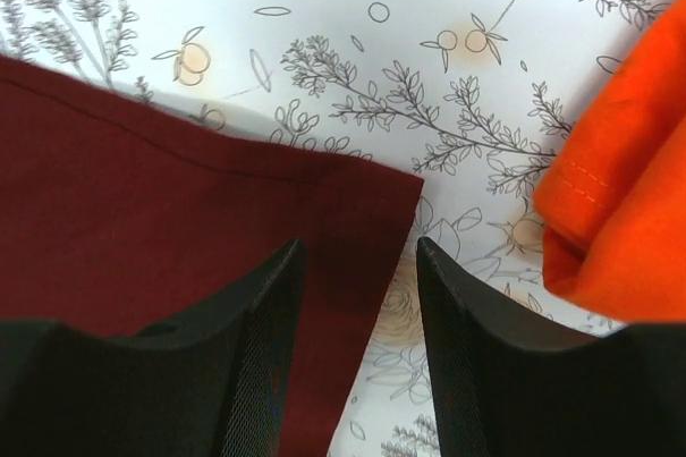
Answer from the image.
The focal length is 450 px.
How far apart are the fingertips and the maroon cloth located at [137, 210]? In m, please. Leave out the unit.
0.076
